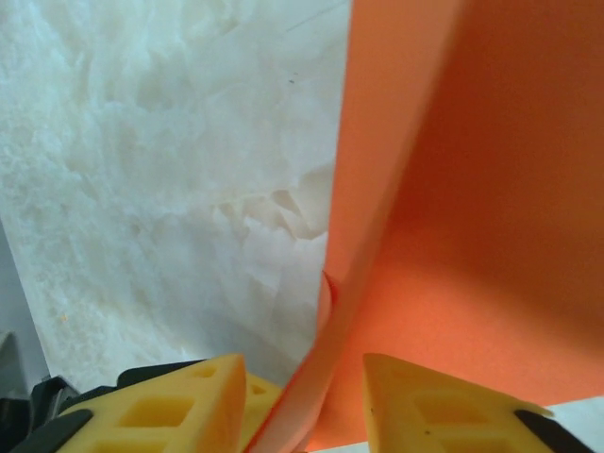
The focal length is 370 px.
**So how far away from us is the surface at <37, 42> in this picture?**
It's about 0.253 metres away.

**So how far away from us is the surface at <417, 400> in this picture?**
It's about 0.069 metres away.

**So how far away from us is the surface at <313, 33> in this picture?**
It's about 0.120 metres away.

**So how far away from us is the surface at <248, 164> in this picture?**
It's about 0.154 metres away.

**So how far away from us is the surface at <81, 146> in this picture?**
It's about 0.252 metres away.

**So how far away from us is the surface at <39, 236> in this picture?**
It's about 0.372 metres away.

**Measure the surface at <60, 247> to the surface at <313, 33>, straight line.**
I get 0.322 metres.

